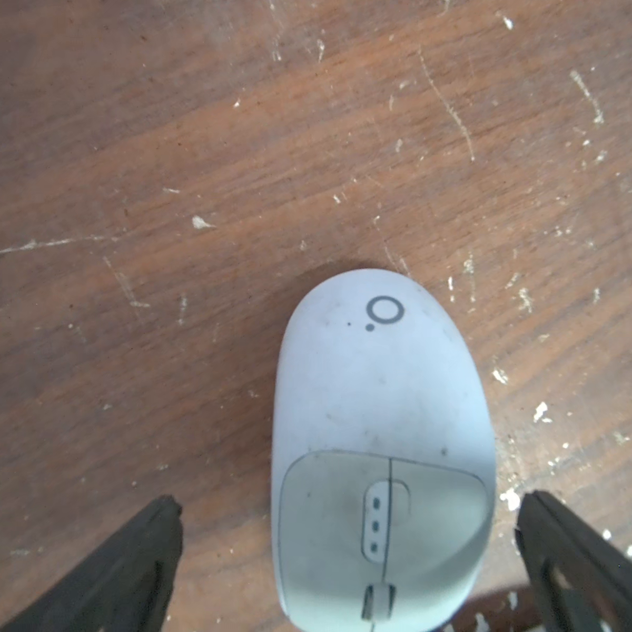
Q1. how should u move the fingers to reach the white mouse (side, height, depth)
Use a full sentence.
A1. Along the gripper's own axes, the white mouse is offset from the fingertips by 1.0 centimeters right, 2.2 centimeters up and 0.4 centimeters forward.

